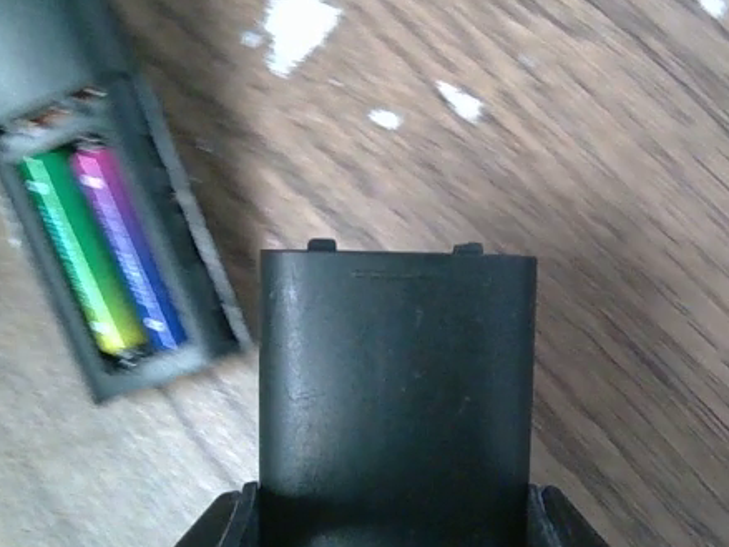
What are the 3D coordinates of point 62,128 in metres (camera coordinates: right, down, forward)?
(-0.059, -0.028, 0.131)

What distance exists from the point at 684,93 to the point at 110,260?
0.390 ft

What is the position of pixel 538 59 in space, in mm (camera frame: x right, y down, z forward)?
(36, -44, 133)

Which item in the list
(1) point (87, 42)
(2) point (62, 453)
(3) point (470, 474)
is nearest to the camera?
(3) point (470, 474)

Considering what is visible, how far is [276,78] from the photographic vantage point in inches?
5.92

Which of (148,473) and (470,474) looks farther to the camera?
(148,473)

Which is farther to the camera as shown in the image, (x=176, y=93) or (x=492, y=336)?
(x=176, y=93)

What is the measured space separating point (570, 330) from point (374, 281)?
0.059 meters

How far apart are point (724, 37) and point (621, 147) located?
0.029 meters

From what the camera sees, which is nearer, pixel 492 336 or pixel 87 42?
pixel 492 336

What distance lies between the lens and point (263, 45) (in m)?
0.152

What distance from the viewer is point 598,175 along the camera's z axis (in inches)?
4.97

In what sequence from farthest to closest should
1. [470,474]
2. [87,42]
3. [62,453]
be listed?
[62,453], [87,42], [470,474]

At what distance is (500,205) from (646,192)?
0.029 m

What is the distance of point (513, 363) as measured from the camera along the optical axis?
83 mm

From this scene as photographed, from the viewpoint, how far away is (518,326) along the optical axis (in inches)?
3.31

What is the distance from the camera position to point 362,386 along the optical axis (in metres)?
0.081

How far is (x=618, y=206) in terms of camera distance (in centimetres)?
12.4

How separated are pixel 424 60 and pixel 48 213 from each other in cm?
8.3

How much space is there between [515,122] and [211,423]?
0.302 feet

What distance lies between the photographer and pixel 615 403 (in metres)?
0.120

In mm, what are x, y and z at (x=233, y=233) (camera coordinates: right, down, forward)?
(-29, -9, 149)

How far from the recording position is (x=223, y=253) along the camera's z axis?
0.149m
